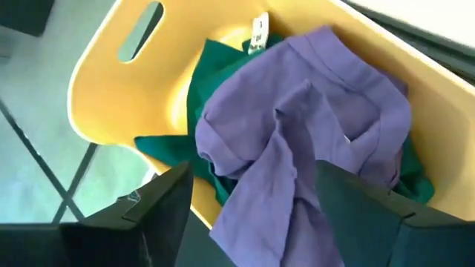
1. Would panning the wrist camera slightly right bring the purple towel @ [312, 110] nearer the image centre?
yes
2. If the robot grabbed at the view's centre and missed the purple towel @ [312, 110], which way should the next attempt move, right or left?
right
